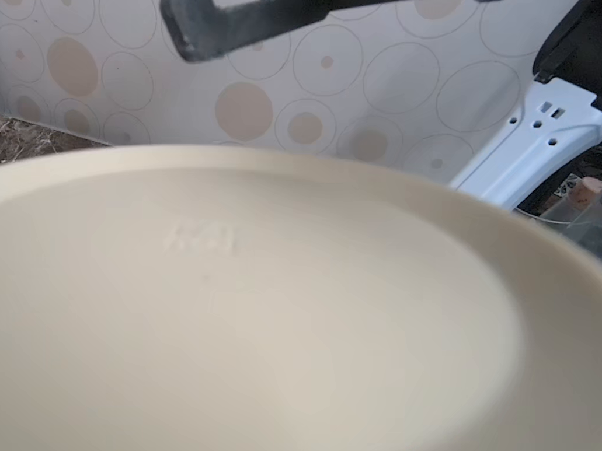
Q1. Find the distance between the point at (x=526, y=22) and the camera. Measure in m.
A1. 0.611 metres, roughly.

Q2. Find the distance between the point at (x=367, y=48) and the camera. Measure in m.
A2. 0.629 metres, roughly.

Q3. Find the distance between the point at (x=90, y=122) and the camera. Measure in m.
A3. 0.715 metres, roughly.

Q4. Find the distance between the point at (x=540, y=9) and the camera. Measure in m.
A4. 0.601 metres, roughly.

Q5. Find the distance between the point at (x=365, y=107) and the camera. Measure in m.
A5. 0.685 metres, roughly.

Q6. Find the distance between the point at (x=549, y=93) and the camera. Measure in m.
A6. 0.398 metres, roughly.

